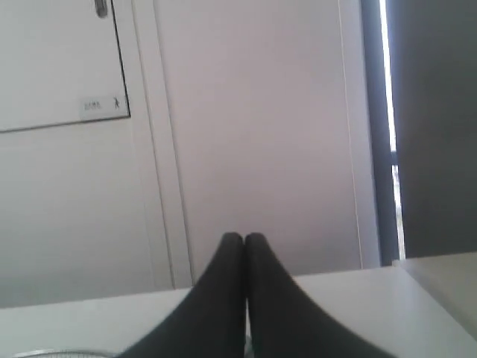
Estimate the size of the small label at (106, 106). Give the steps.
Real size ≈ 12.6 cm
Edge pixels: (80, 109), (126, 105)
Apparent size = √((126 − 80)² + (109 − 105)²) = 46 px
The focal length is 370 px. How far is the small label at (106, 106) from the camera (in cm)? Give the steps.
Depth = focal length × real size / apparent size = 370 × 12.6 / 46 = 101.3 cm
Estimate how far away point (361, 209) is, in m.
1.033
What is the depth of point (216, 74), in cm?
99.0
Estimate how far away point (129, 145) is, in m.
1.023
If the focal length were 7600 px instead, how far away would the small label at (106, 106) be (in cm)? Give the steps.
Depth = focal length × real size / apparent size = 7600 × 12.6 / 46 = 2081.7 cm
